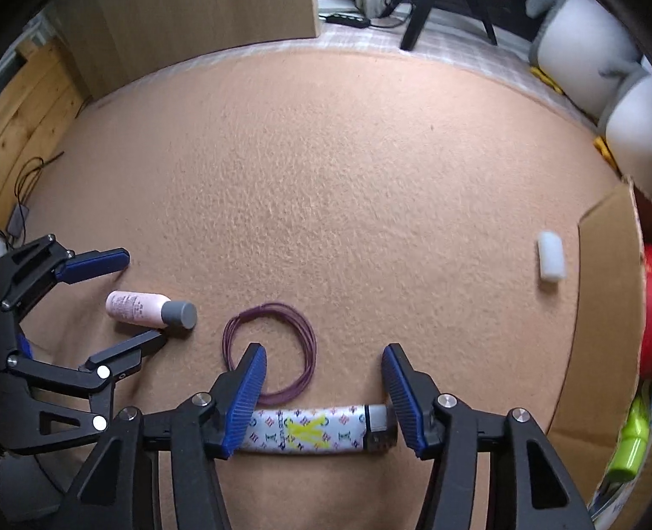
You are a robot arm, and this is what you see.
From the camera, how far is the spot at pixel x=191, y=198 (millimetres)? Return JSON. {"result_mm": 168}
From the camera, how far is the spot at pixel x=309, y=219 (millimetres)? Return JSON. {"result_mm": 150}
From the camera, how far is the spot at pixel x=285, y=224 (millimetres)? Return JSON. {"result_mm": 151}
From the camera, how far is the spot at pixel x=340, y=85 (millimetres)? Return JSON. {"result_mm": 191}
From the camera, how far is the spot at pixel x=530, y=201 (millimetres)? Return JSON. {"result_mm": 138}
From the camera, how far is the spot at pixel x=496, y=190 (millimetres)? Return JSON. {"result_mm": 143}
